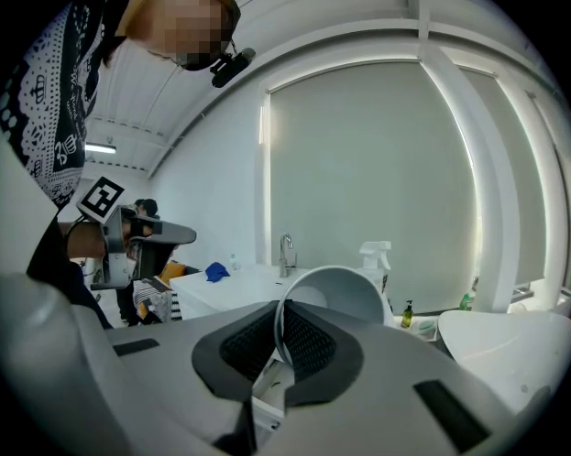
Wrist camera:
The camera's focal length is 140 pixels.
[request] How much distance separates the camera from the cup at (344,290)?
[reply] 12.1 cm
[request] What's the camera depth reading for the spot at (258,221)?
[reply] 102.8 cm
[request] Report the depth value at the spot at (236,227).
[reply] 108.3 cm
[request] What is the distance between the camera and the spot at (346,214)?
[reply] 86.4 cm
